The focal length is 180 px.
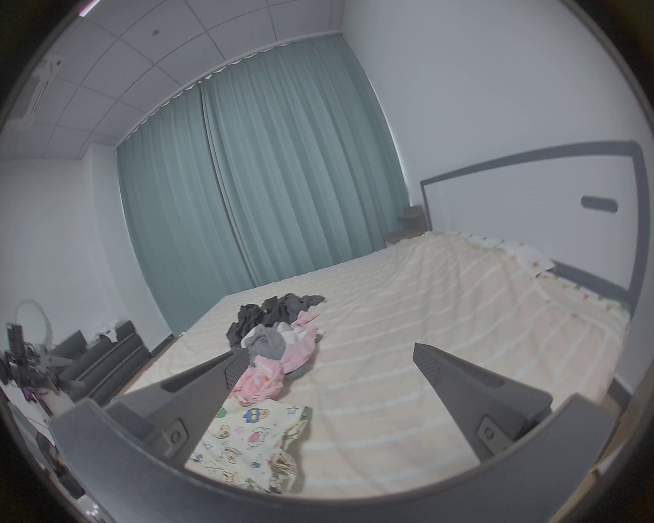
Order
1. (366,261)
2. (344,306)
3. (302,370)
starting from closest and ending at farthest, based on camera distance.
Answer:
(302,370) → (344,306) → (366,261)

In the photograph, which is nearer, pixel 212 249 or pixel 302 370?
pixel 302 370

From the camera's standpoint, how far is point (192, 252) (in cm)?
161.4

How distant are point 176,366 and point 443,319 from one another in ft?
3.645

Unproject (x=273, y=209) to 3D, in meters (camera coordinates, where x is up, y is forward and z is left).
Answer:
(0.482, 1.565, 0.499)

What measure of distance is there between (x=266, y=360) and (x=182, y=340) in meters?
0.864

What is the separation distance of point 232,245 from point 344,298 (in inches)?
52.52

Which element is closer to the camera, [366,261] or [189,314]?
[366,261]

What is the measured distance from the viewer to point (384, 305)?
0.663m

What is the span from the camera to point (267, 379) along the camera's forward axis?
15.26 inches

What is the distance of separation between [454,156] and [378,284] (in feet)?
2.950

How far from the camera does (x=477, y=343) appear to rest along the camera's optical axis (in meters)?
0.334

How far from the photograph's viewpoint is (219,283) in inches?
67.07

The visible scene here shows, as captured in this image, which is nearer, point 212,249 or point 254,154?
point 254,154

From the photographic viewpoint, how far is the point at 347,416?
11.74 inches

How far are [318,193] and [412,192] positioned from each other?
2.912ft

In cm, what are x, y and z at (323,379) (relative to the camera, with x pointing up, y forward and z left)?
(-31.3, 41.8, 0.9)

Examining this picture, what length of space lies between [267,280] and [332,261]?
69.1 centimetres

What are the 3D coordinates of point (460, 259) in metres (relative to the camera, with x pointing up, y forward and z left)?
(0.010, 0.594, -0.528)

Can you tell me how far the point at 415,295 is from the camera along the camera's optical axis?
2.104 feet

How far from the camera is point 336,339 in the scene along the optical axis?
0.560 metres

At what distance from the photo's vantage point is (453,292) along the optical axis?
52.9 centimetres

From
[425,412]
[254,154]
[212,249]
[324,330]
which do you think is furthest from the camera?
[212,249]
